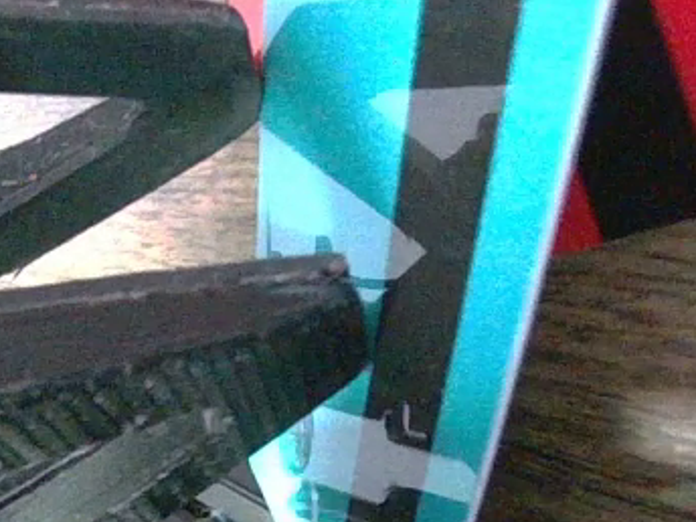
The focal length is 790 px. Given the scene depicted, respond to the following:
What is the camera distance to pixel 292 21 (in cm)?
8.3

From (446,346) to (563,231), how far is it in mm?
18

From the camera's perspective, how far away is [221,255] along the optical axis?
115 mm

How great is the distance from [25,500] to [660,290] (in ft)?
0.209

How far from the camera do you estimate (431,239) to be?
0.063m

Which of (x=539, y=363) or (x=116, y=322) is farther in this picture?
(x=539, y=363)

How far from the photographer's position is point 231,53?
0.089 meters

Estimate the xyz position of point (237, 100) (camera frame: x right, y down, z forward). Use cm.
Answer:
(-1.3, -1.9, 9.4)

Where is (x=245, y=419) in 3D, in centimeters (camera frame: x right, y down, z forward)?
(-0.9, 1.5, 7.2)

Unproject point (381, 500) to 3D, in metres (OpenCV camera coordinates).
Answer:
(0.003, 0.024, 0.077)

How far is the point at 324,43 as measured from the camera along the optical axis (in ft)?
0.250

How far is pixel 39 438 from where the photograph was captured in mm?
57

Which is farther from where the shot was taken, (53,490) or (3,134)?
(3,134)

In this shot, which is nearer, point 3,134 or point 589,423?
point 589,423

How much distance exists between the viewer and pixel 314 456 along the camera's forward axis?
0.090 meters

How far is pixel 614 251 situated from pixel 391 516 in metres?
0.032

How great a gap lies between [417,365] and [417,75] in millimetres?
24

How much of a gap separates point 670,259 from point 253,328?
1.39 inches

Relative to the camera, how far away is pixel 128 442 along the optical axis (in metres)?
0.074

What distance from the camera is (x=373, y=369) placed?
75mm

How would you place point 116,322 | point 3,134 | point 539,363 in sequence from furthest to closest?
point 3,134
point 539,363
point 116,322

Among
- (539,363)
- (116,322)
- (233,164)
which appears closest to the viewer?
(116,322)
